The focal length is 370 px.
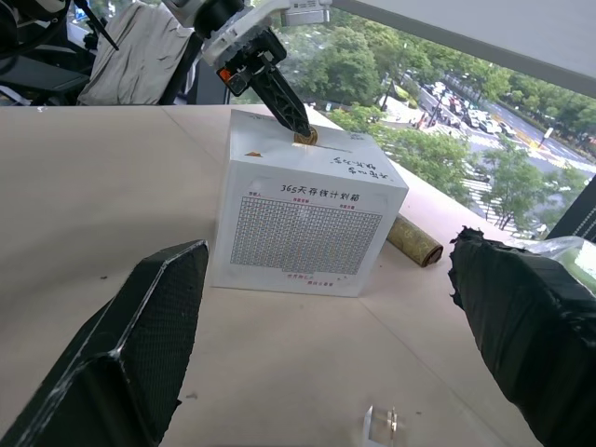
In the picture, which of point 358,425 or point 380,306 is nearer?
point 358,425

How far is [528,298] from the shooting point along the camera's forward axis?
0.07m

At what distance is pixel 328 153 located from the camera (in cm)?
34.9

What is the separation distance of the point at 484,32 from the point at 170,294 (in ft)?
2.94

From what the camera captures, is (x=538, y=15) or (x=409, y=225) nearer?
(x=409, y=225)

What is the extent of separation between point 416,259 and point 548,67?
0.55 meters

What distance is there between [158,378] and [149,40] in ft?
3.90

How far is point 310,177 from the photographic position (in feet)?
1.02

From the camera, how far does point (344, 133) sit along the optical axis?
405 mm

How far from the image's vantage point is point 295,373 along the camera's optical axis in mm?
315

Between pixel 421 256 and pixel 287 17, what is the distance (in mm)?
327

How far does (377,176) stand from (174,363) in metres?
0.29

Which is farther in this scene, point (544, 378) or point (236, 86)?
point (236, 86)

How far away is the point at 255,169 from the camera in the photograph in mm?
300

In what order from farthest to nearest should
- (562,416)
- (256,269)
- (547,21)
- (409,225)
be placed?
(547,21), (409,225), (256,269), (562,416)

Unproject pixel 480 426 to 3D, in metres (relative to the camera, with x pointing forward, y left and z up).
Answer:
(0.316, -0.164, -0.177)

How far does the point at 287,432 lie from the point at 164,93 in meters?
1.02

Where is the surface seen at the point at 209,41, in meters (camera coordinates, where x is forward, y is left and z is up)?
(0.310, 0.070, 0.155)

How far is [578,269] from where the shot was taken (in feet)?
1.28

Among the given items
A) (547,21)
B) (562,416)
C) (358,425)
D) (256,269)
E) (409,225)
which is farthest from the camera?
(547,21)

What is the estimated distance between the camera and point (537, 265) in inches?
2.89

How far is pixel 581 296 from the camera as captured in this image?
6.5 cm

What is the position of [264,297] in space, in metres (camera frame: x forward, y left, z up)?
(0.375, 0.028, -0.075)
